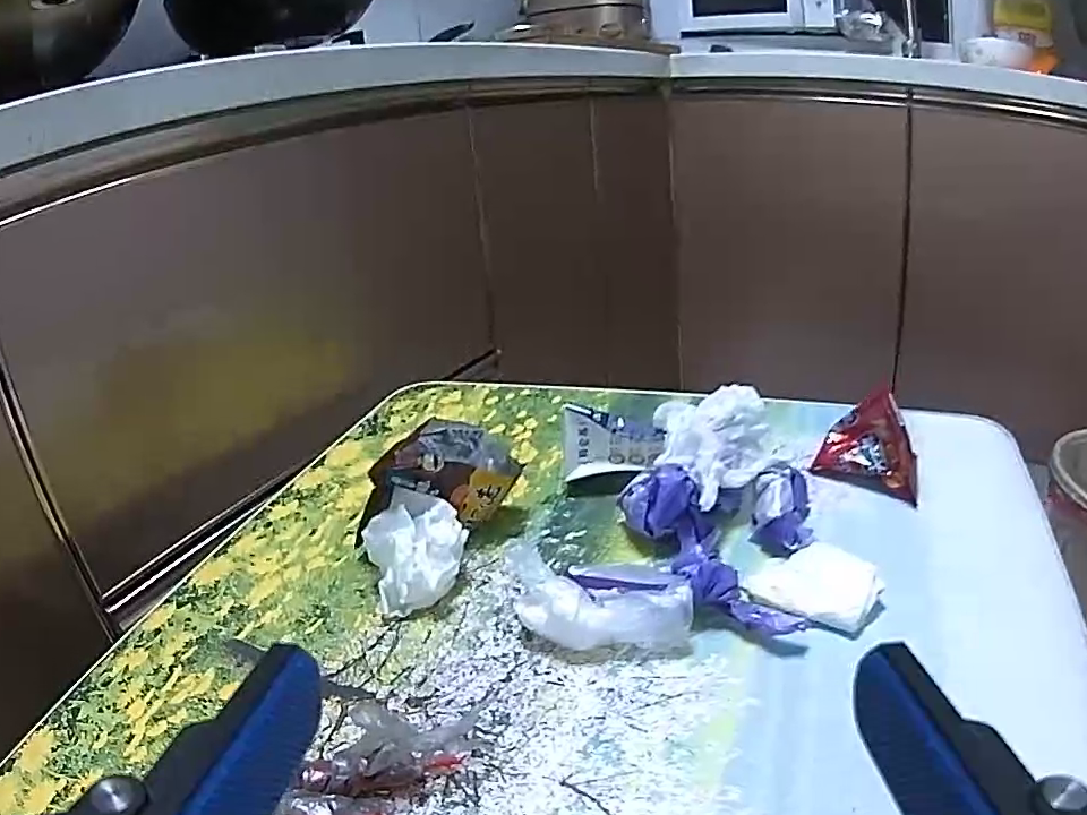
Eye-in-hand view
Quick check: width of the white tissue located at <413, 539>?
5.6 cm
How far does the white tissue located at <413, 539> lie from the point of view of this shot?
39.7 cm
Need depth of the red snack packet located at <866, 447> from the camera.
47.0 cm
